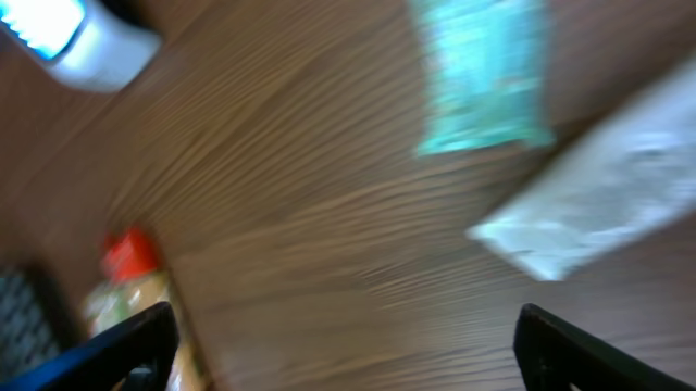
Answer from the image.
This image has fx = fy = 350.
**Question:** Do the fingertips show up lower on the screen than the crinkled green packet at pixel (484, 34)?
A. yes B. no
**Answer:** A. yes

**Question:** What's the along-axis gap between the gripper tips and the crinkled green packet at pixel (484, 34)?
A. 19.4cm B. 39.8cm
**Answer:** A. 19.4cm

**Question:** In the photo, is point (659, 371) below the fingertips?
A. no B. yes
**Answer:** B. yes

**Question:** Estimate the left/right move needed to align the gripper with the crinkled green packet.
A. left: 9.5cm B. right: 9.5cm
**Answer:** B. right: 9.5cm

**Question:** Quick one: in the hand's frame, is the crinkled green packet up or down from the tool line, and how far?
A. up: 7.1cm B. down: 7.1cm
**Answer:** A. up: 7.1cm

